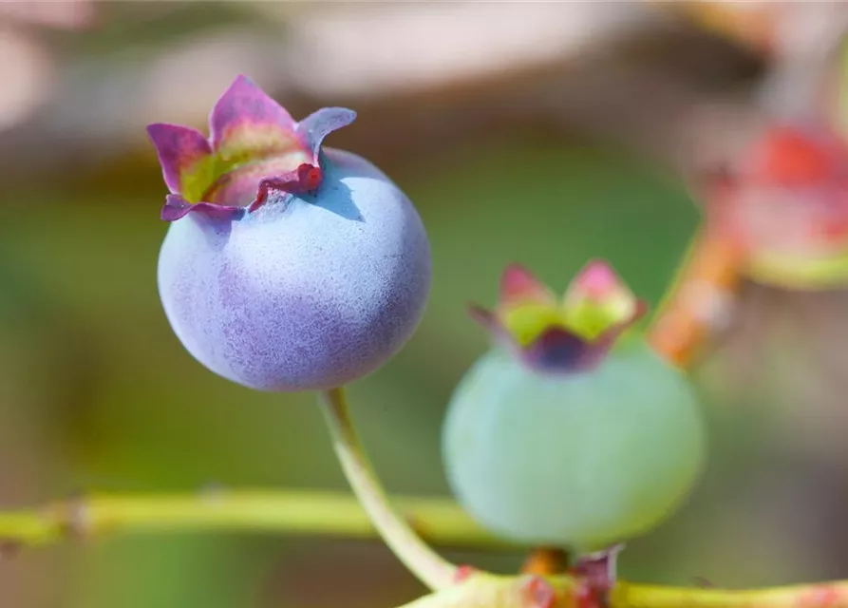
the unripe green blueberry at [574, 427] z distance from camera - 7.9 centimeters
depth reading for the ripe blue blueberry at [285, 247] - 6.3 centimeters
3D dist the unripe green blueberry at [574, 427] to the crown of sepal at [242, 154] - 2.4 centimeters
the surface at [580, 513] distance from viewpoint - 8.0 centimeters
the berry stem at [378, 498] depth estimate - 7.2 centimeters
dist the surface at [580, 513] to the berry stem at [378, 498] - 1.3 centimeters
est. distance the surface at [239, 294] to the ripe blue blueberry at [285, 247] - 0.3 centimeters
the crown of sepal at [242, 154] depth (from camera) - 6.7 centimeters
